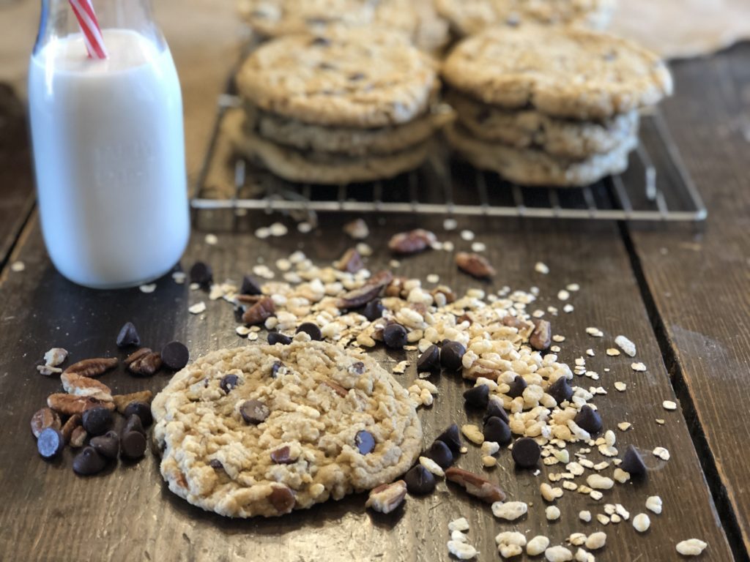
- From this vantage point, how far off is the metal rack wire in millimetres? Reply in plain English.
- The distance between the lens and the metal rack wire is 647 millimeters.
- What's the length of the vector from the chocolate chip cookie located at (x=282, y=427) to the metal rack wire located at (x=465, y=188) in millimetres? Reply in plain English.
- A string stretched from the chocolate chip cookie located at (x=282, y=427) to the metal rack wire located at (x=465, y=188) would measure 212 millimeters.
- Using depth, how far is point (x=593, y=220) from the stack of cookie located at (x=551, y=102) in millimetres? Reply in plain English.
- The direct distance between point (x=593, y=220) and the stack of cookie located at (x=551, y=102) works out to 59 millimeters.
